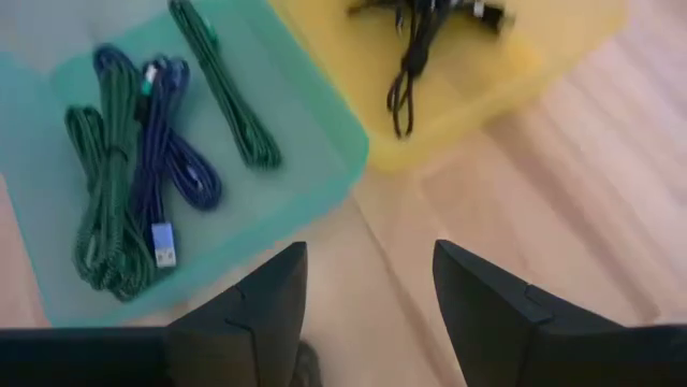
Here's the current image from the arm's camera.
range to the green tray seen at (321,161) (centimetres): 26.0
gripper lateral delta to the green tray seen at (321,161) (centimetres): 2.5 to the left
